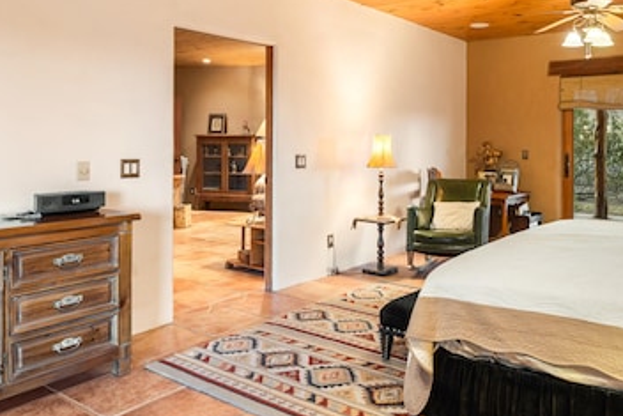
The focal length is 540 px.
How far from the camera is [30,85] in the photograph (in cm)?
321

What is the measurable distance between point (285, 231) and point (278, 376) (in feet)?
5.84

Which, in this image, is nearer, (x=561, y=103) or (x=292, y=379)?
(x=292, y=379)

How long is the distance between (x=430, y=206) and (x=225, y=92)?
19.2 ft

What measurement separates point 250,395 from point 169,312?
132 cm

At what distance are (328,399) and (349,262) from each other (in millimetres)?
2676

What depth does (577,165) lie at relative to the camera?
6.01 metres

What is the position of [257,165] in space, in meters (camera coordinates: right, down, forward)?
(-0.55, -0.47, 5.97)

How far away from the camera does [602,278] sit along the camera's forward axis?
208 cm

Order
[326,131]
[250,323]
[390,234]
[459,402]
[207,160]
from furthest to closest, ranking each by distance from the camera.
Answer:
[207,160]
[390,234]
[326,131]
[250,323]
[459,402]

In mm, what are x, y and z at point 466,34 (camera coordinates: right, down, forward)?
(1904, -2137, 6290)

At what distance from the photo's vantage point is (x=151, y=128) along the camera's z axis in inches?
148

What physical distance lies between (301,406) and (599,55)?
5.06 m

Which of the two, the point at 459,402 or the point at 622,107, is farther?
the point at 622,107

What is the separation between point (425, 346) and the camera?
2.34 metres

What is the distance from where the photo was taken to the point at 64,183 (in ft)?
11.1

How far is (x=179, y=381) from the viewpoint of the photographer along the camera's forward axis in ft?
10.3

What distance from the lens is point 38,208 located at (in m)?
3.06

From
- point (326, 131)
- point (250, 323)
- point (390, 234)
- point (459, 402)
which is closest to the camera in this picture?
point (459, 402)

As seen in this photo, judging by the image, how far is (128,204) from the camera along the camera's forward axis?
3.70 meters

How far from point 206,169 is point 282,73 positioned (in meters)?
5.79

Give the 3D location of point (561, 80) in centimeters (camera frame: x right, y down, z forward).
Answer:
(296, -150, 592)

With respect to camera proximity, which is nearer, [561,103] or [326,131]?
[326,131]
